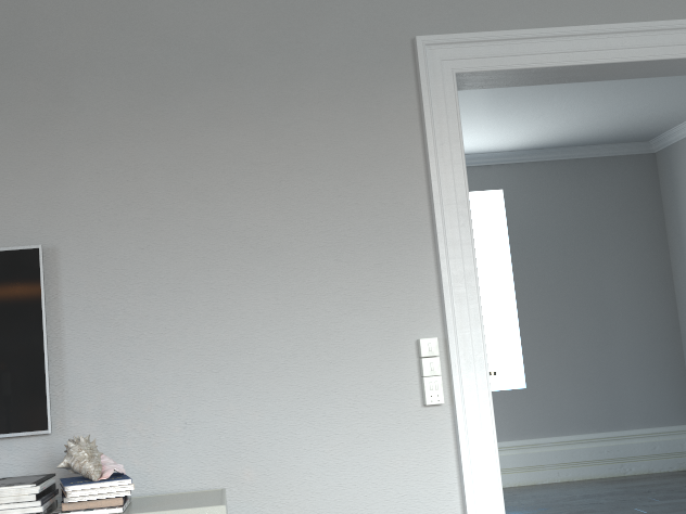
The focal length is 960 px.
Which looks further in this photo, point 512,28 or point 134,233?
point 512,28

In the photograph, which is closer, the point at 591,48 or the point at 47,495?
the point at 47,495

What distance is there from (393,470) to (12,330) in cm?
132

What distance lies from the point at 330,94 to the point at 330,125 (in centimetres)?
11

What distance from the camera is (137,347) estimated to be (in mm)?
3125

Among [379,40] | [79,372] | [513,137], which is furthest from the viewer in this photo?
[513,137]

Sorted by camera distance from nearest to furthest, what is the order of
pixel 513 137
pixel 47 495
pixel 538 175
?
pixel 47 495
pixel 513 137
pixel 538 175

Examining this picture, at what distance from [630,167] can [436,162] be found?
218 inches

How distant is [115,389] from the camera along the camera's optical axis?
3101mm

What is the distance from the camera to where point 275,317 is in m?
3.19

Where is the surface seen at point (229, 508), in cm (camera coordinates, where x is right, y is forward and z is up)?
(-37, 310, -81)

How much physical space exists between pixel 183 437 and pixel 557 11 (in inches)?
77.2

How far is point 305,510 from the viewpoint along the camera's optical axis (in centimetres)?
313

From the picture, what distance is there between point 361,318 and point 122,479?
0.98 metres

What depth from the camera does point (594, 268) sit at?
822 centimetres

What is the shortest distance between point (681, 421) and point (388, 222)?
18.8ft

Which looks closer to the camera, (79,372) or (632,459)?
(79,372)

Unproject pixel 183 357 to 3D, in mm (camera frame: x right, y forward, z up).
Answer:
(-522, 3141, -329)

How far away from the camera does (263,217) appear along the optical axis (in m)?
3.23

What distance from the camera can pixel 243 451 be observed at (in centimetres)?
313

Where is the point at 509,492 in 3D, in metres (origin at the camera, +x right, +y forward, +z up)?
(1.28, 7.56, -1.82)

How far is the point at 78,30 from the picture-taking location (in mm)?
3226

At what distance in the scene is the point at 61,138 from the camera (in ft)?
10.4
